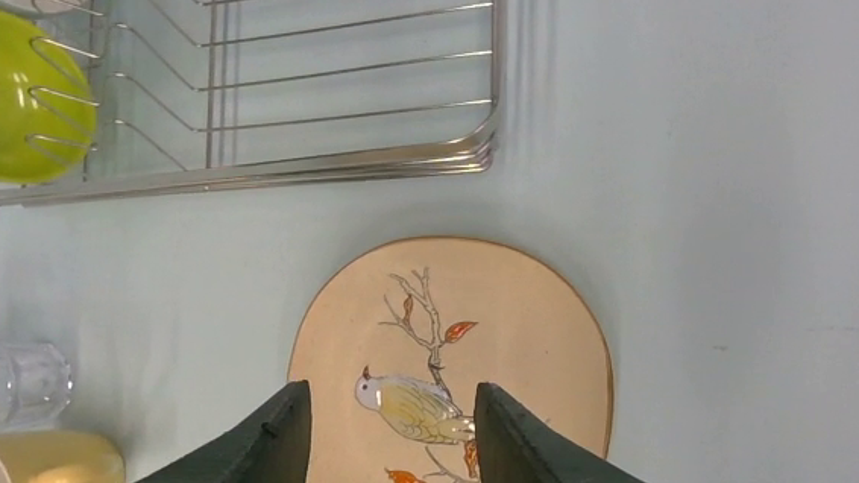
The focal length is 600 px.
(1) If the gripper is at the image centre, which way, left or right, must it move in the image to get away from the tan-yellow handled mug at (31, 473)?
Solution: right
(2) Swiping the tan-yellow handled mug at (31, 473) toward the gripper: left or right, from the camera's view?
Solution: right
